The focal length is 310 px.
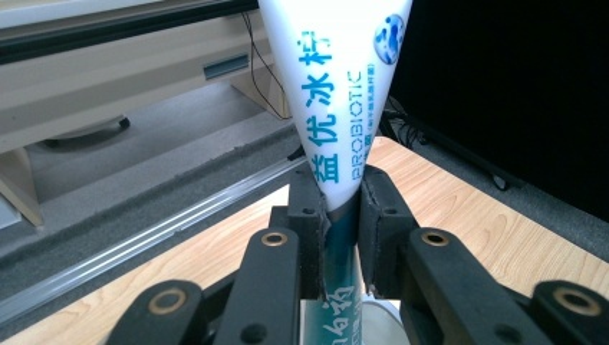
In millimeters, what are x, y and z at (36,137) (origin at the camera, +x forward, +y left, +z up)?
(1050, 911, 120)

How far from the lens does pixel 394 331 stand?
0.228m

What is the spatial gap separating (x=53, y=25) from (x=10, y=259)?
822mm

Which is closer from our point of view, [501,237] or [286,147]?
[501,237]

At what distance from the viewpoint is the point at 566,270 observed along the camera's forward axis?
0.367m

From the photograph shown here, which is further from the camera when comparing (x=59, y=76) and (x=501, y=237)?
(x=59, y=76)

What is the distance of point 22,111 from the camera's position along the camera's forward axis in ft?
3.246

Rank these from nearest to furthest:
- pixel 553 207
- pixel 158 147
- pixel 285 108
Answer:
pixel 553 207
pixel 158 147
pixel 285 108

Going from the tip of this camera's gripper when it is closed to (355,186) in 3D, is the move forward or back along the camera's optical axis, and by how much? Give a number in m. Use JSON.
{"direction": "back", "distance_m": 0.023}

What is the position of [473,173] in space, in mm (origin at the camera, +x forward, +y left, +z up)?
(1448, -785, -2)

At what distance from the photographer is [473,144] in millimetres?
1345

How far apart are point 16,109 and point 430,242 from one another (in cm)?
132.5

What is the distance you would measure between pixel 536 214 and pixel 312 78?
1487 millimetres

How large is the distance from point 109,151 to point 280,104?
882 mm

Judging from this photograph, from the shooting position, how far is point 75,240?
1.133m

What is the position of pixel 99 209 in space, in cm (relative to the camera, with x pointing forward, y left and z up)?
(124.3, 82.3, -14.6)

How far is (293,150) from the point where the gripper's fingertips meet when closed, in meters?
1.414

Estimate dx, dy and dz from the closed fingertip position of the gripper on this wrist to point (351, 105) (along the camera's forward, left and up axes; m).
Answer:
(-0.035, -0.002, 0.024)

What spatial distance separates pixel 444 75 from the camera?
1.297m

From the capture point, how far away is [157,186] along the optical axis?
4.384ft

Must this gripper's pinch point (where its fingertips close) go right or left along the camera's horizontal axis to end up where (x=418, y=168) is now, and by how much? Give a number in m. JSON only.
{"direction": "right", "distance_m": 0.176}

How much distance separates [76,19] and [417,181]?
3.154 ft

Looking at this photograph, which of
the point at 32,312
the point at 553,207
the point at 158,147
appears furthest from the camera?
the point at 158,147

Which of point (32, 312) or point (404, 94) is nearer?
point (32, 312)

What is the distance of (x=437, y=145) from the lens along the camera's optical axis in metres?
1.621

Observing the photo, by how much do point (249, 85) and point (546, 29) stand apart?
138.6 cm

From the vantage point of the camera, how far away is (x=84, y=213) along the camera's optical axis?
4.023ft
